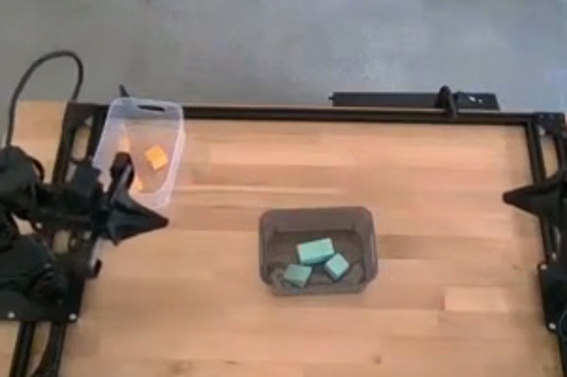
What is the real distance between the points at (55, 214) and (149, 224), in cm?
12.5
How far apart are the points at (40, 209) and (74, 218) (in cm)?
4.8
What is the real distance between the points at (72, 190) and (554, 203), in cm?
58.2
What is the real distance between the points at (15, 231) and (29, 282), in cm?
15.3
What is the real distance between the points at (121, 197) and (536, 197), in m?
0.535
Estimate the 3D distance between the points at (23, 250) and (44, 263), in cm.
3.7
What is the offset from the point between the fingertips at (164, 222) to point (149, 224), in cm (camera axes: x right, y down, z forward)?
-1.9, 0.2, -0.6
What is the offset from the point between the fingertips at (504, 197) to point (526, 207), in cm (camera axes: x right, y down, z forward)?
2.1, 1.2, -2.0
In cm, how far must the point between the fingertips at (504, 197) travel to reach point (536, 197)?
4.3
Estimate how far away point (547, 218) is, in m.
0.719
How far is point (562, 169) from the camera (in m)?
0.704
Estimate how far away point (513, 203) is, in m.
0.735
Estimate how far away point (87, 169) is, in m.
0.771
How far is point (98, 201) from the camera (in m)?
0.833
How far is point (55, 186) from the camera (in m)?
0.820
